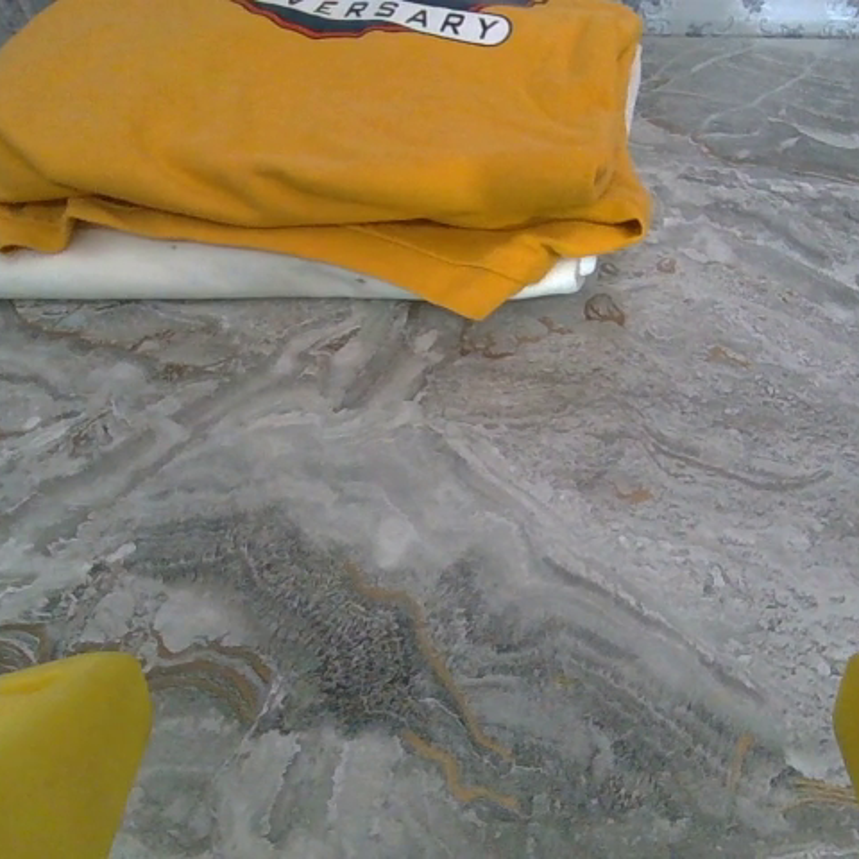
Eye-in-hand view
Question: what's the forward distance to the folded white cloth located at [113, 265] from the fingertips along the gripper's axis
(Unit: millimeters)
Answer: 171 millimeters or so.

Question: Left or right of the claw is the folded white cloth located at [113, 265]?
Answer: Going by the photo, left.

